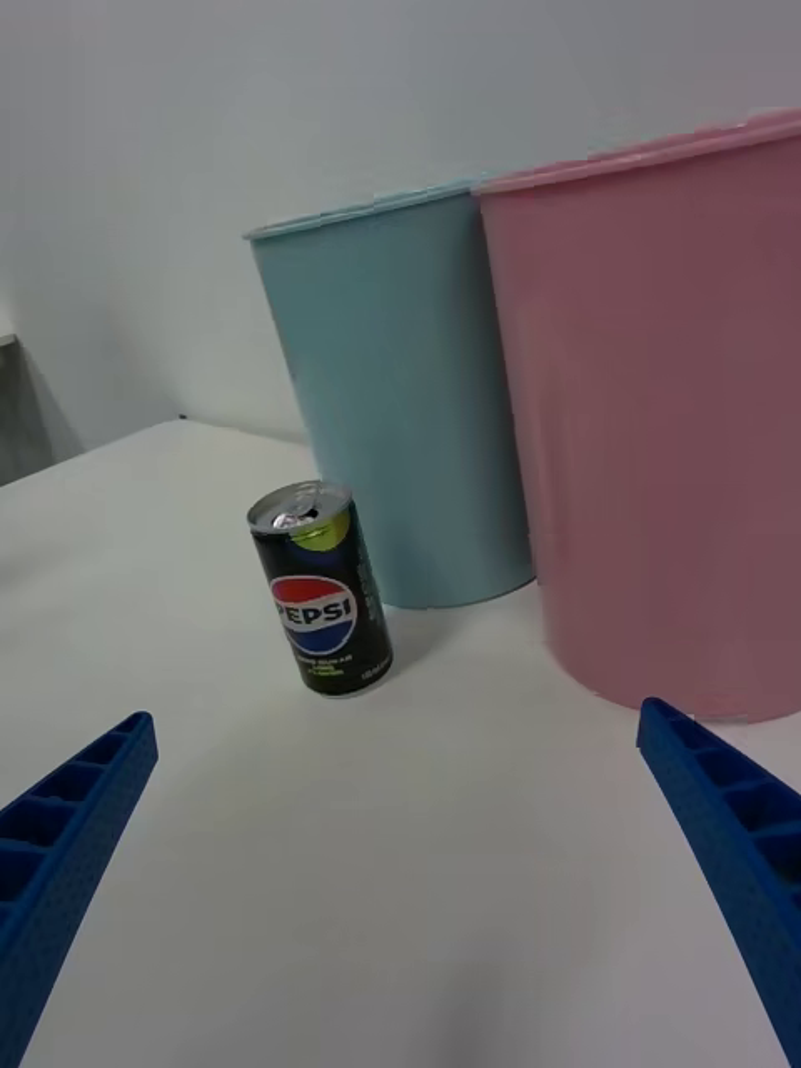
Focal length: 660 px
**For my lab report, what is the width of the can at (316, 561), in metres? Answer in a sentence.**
A grasp on the can at (316, 561) requires a jaw opening of about 0.05 metres.

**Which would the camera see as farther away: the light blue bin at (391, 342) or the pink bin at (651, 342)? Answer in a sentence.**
When the light blue bin at (391, 342) and the pink bin at (651, 342) are compared by camera distance, the farther is the light blue bin.

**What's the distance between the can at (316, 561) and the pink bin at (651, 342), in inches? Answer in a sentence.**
The segment joining the can at (316, 561) and the pink bin at (651, 342) has a length of 7 inches.

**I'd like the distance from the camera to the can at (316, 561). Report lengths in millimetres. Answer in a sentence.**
Relative to the camera, the can at (316, 561) sits at a depth of 307 millimetres.

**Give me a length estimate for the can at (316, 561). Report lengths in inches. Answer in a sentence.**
The longest side of the can at (316, 561) is approximately 4 inches.

